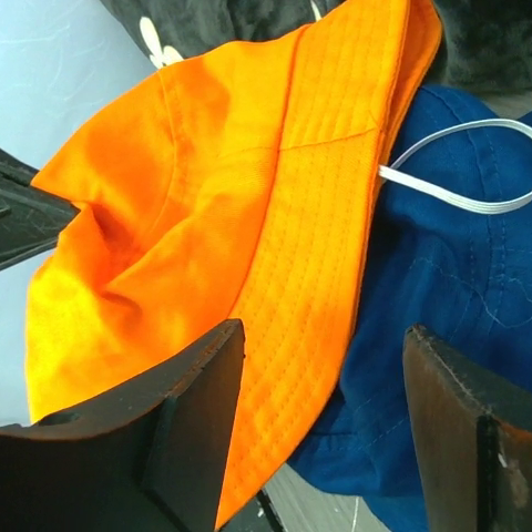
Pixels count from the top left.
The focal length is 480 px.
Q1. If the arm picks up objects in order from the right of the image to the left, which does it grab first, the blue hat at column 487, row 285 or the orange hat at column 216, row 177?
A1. The blue hat.

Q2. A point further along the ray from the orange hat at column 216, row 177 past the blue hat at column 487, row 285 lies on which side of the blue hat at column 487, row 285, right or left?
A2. Right.

